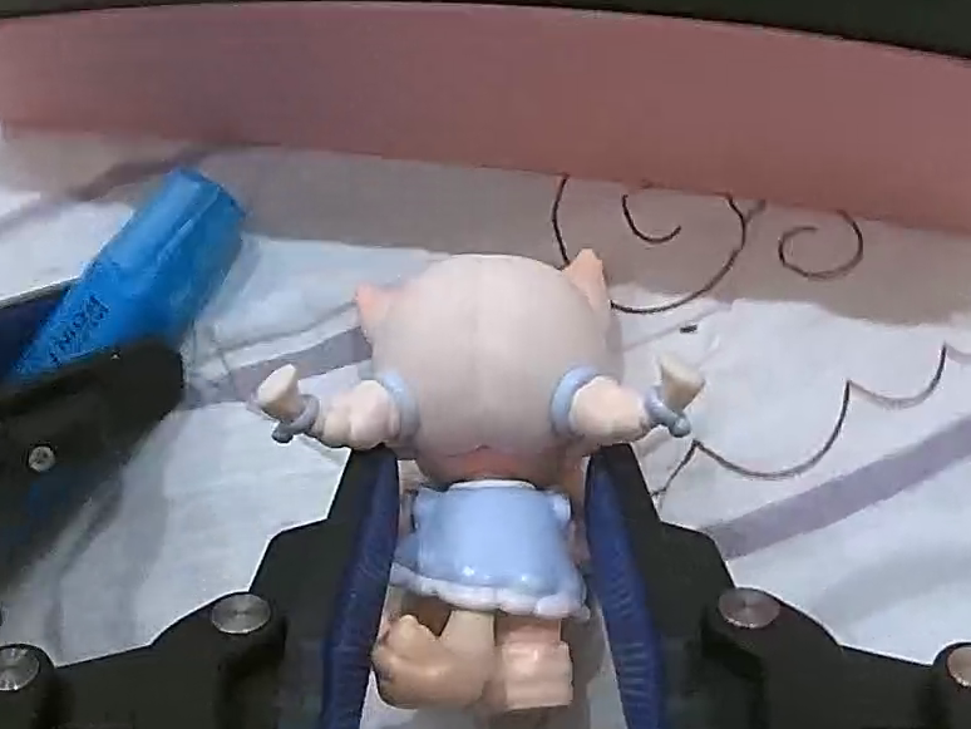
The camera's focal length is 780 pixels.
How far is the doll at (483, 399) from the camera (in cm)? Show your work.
Real span ≈ 5.6 cm
Edges: (428, 268), (574, 616)
Apparent span = √((574 - 428)² + (616 - 268)²) = 377 px
Distance from the camera = focal length · real span / apparent span = 780 · 5.6 / 377 = 11.6 cm
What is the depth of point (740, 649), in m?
0.07
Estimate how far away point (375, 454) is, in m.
0.11
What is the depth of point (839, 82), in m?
0.12
